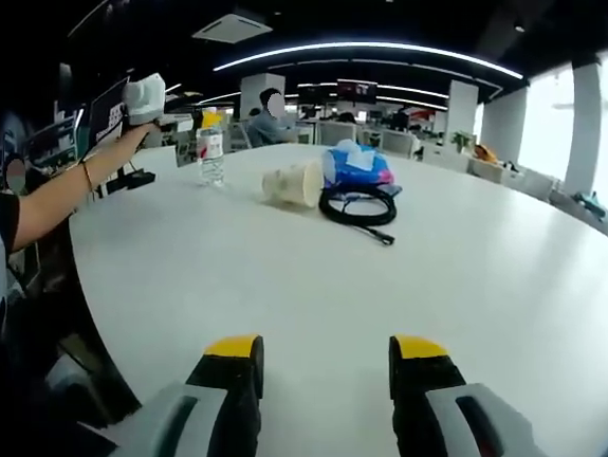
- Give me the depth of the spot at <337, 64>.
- 4.35 m
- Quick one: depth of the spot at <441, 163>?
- 2.61 m
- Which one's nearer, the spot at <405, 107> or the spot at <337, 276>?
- the spot at <337, 276>
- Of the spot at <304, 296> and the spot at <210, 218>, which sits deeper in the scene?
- the spot at <210, 218>
